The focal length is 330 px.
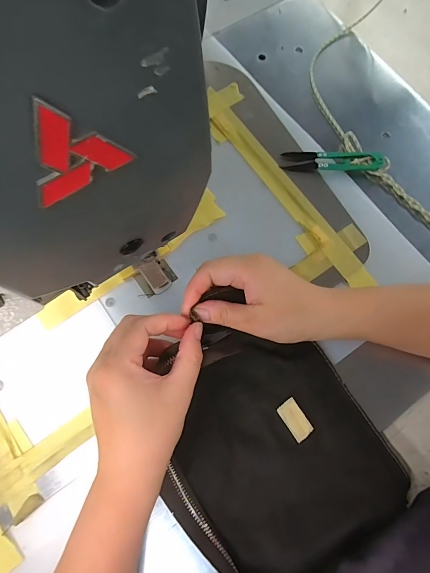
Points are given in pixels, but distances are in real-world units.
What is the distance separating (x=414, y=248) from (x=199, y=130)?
28.5 centimetres

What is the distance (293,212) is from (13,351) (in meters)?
0.297

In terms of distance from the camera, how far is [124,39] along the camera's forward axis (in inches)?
3.81

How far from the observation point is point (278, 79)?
391 millimetres

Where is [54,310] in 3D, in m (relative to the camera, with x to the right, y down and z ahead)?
(-0.147, 0.022, 0.313)

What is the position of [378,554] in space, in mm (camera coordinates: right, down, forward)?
(111, 182, 217)

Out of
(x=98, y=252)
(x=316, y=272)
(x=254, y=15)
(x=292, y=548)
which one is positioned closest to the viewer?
(x=98, y=252)

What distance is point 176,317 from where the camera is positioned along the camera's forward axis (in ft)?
0.847

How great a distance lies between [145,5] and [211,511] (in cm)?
30.8

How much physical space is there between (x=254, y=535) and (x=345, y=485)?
82mm

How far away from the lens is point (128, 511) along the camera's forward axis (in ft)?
0.690

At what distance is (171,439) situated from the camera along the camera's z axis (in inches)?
8.93

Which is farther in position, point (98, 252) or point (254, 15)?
point (254, 15)

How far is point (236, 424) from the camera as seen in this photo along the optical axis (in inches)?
10.97

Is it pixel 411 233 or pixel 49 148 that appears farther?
pixel 411 233

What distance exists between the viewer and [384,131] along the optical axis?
0.372 meters

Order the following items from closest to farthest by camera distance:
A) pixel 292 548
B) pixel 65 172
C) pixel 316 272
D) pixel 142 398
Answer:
pixel 65 172 < pixel 142 398 < pixel 292 548 < pixel 316 272

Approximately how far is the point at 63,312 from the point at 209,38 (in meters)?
0.367

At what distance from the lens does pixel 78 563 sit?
0.677 ft

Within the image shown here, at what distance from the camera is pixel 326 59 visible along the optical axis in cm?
39.9

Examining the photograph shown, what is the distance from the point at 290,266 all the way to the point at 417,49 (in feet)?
1.203

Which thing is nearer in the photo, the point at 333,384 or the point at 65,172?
the point at 65,172

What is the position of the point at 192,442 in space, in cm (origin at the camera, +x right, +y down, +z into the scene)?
(-1.8, 12.8, 27.2)
